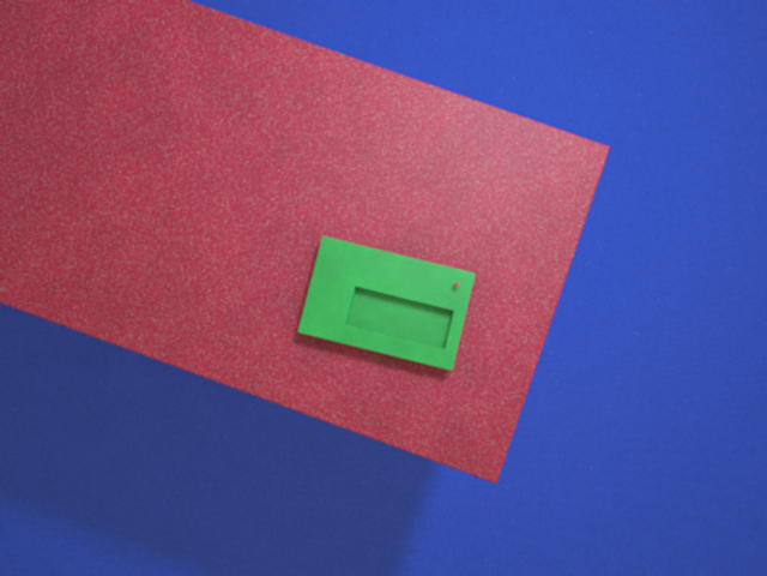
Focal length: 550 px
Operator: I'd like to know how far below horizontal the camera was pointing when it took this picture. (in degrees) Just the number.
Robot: 86
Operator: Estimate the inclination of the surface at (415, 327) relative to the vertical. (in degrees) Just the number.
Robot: 90
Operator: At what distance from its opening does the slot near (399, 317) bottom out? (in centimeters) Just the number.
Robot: 1.3
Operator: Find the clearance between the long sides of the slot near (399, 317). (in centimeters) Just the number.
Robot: 5.4
